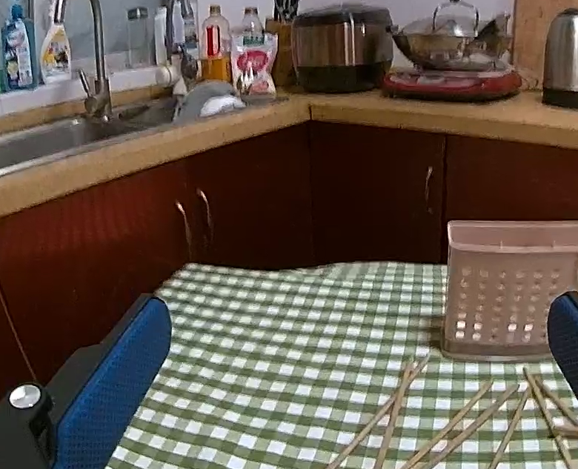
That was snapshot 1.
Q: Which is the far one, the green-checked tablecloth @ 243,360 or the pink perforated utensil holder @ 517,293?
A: the green-checked tablecloth
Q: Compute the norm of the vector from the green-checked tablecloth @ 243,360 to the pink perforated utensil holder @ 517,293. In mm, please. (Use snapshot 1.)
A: 313 mm
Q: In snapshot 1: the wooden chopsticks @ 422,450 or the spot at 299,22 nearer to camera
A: the wooden chopsticks @ 422,450
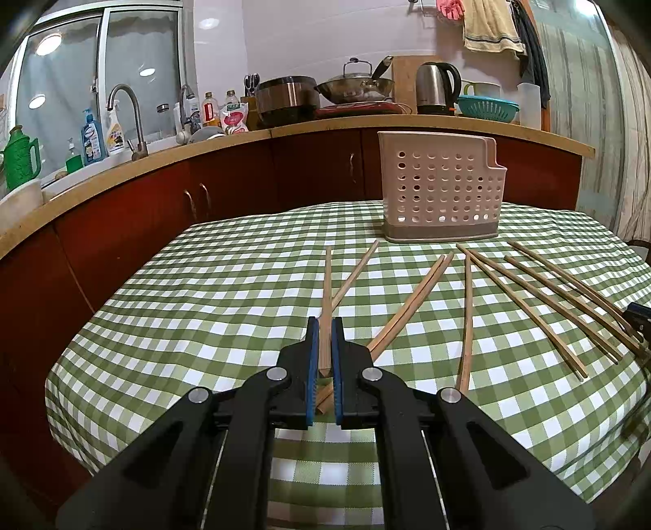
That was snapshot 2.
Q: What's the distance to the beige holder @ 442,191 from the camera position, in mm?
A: 284 mm
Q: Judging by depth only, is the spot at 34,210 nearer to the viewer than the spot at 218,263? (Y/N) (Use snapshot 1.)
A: Y
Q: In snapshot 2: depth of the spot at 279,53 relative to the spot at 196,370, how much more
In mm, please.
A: 947 mm
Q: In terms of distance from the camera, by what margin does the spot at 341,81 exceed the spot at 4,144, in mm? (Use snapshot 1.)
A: 251 mm
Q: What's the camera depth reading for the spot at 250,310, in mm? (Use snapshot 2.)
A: 235 mm
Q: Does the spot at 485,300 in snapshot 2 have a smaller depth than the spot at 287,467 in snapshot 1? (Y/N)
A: Y
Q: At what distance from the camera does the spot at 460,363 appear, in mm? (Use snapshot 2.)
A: 154 mm
